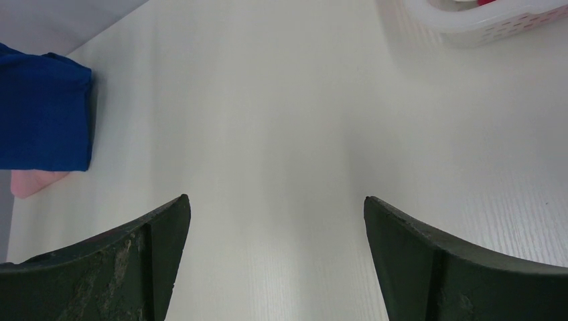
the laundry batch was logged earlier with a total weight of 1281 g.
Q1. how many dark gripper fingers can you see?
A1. there are two dark gripper fingers.

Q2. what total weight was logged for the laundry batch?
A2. 1281 g

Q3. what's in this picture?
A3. a pale tabletop with folded blue cloth and something pink under it at the left, part of a white container at the top right, and two dark gripper fingers at the bottom.

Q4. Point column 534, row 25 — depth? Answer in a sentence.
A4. The distance from the camera to point column 534, row 25 is 24.4 cm.

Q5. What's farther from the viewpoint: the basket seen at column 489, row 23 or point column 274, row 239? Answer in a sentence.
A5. Out of the basket seen at column 489, row 23 and point column 274, row 239, the one further from the camera is point column 274, row 239.

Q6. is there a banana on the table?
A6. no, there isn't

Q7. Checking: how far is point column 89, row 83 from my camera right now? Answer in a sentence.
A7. The distance from the camera to point column 89, row 83 comes out to 57.7 cm.

